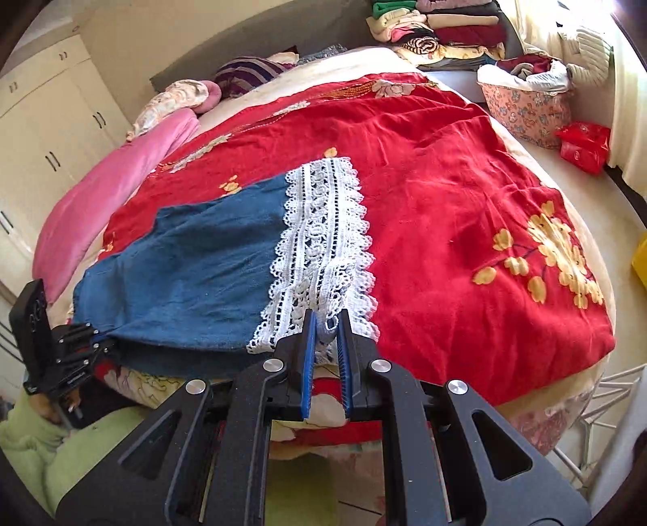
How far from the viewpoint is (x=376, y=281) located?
18.4 centimetres

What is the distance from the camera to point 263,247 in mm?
221

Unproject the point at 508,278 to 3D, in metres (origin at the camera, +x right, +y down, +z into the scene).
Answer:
(0.117, 0.013, 0.126)

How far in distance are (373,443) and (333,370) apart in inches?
2.80

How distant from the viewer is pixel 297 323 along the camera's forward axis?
0.148 m

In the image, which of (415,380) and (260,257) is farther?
(260,257)

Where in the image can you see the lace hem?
(319, 238)

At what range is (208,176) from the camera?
0.418m

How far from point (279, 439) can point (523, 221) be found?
0.250 meters

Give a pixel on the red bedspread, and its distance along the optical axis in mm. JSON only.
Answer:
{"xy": [466, 194], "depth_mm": 204}

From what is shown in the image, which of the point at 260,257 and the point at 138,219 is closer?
the point at 260,257

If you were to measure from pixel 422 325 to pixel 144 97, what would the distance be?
3.188 metres

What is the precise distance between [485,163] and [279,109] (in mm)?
545

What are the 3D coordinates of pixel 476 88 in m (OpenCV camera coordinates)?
(0.939, -1.039, 1.042)

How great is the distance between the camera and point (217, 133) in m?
0.638

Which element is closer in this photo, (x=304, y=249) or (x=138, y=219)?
(x=304, y=249)

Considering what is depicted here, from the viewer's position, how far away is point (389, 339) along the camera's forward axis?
14.5 centimetres

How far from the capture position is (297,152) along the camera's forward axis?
0.353 metres

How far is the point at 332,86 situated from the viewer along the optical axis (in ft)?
1.811
